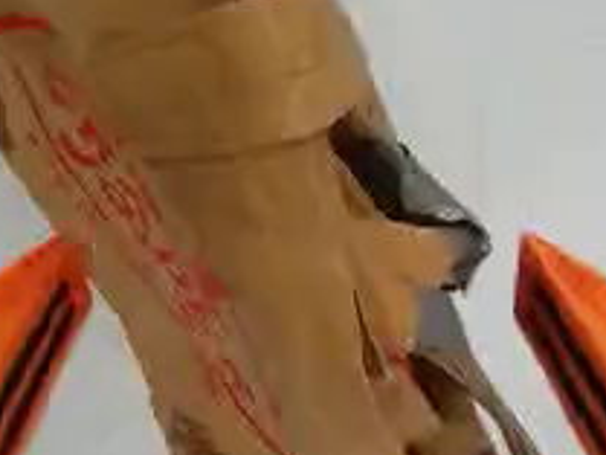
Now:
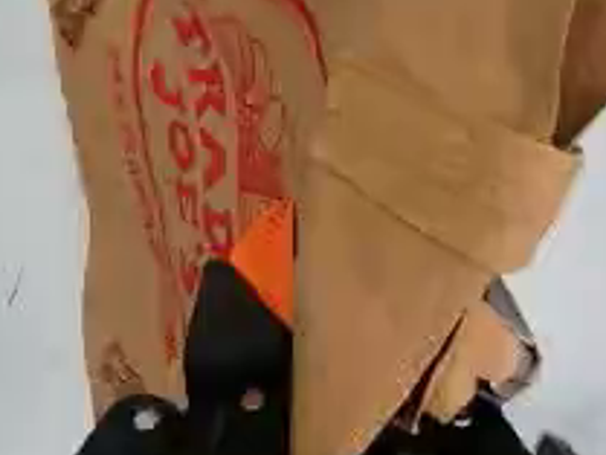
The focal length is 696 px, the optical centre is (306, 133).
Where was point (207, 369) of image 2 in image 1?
moved
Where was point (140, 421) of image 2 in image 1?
on the gripper
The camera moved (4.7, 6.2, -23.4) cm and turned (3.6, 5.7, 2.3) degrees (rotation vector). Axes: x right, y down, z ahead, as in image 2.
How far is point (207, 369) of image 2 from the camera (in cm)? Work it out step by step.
In image 1: it moved, so can't triangulate
Depth by eye ≈ 12.7 cm
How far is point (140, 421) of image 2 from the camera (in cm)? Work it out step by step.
In image 1: it moves with the camera, so can't triangulate
Depth by eye ≈ 12.5 cm
